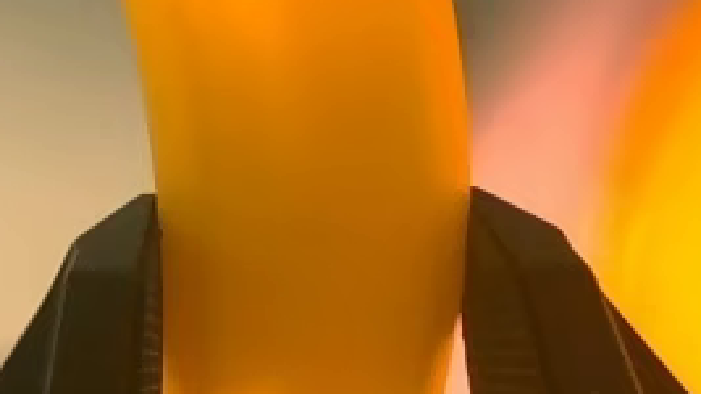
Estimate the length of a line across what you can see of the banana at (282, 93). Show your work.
Physical size: about 3.5 cm
Opposite edges: (147, 108), (460, 75)
Size in the image = sqrt((460 - 147)^2 + (108 - 75)^2) = 315 px
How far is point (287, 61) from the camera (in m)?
0.105
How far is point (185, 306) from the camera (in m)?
0.118
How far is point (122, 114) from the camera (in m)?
0.185
